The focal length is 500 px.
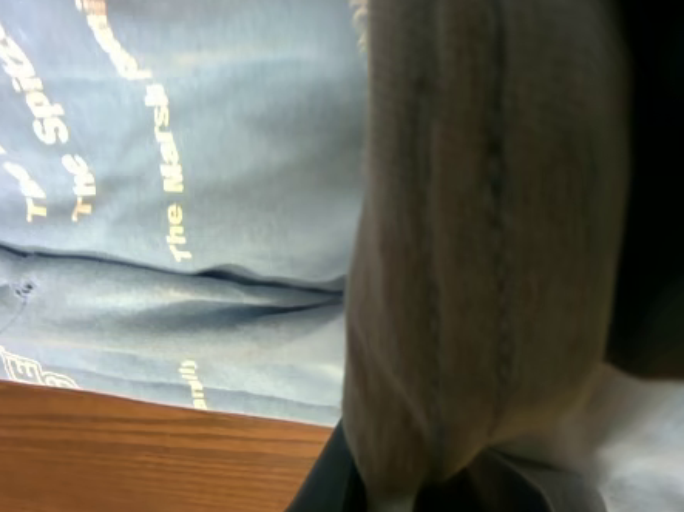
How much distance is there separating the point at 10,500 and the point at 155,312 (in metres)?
0.27

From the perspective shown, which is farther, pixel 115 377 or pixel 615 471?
pixel 115 377

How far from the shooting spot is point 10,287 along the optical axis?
0.18 meters

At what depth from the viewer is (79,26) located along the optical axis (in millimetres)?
122

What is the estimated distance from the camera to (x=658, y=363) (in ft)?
0.46

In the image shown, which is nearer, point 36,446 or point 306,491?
point 306,491

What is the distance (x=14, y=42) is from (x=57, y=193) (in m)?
0.05

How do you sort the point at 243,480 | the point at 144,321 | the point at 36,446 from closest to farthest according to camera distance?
the point at 144,321, the point at 243,480, the point at 36,446

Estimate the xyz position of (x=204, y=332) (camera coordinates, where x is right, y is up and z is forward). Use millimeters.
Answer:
(-46, -26, 173)

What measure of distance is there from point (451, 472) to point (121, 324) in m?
0.14

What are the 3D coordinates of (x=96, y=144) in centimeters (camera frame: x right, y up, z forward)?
(-6.9, 3.2, 14.7)

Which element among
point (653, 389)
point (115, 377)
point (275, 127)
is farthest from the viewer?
point (115, 377)

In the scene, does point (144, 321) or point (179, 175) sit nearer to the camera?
point (179, 175)

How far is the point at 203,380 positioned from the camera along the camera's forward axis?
0.20 metres

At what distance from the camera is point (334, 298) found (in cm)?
15.5

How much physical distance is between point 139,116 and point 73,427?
197 millimetres

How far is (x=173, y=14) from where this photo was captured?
4.56 inches

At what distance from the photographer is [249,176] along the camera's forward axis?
140mm

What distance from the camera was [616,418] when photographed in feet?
0.56

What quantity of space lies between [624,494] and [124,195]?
0.22 m

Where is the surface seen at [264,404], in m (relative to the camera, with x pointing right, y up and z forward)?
(-0.032, -0.062, 0.213)

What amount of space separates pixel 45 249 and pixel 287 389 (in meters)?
0.10

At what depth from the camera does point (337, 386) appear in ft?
0.63
